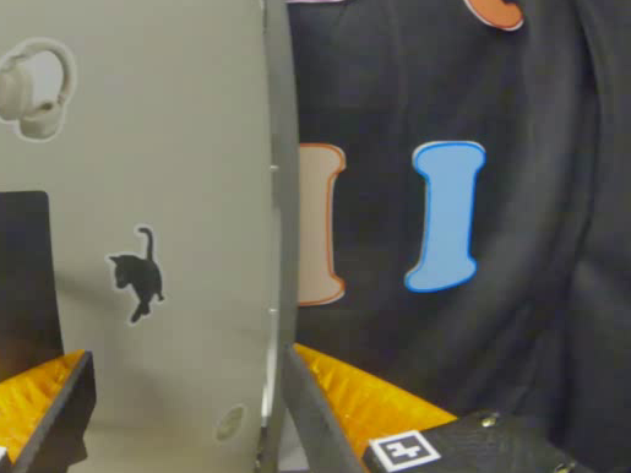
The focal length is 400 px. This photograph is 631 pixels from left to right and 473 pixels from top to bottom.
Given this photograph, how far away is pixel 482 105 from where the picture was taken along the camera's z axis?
0.68 metres

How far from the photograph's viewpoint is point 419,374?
0.81 meters

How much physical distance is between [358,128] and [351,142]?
0.105ft

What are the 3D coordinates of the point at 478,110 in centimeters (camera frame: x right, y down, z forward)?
(33.2, -25.1, 68.3)

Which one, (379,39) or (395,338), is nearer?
(379,39)

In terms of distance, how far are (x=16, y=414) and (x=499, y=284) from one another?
0.85m

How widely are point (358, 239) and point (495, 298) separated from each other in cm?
36.1

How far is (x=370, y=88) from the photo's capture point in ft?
2.11

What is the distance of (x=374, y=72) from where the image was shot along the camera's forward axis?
63.8 cm

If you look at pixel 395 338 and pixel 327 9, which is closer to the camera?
pixel 327 9

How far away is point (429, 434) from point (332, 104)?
2.071 ft

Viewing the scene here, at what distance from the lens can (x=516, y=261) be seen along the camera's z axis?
2.521ft

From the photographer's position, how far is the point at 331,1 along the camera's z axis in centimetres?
59.5

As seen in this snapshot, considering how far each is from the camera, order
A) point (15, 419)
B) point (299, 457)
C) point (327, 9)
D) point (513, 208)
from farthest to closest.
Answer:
point (513, 208) → point (327, 9) → point (299, 457) → point (15, 419)

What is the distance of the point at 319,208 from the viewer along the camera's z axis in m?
0.68

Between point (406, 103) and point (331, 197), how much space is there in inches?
9.25

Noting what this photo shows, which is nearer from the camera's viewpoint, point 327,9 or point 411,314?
point 327,9

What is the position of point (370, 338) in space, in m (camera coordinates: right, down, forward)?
(0.120, 0.228, 0.762)

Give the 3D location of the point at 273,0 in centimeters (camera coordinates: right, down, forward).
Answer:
(-1.9, -21.4, 26.6)

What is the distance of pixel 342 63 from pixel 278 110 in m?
0.42

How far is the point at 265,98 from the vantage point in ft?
0.91

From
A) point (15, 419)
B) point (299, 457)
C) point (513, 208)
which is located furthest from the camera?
point (513, 208)

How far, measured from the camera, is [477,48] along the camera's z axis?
655 mm
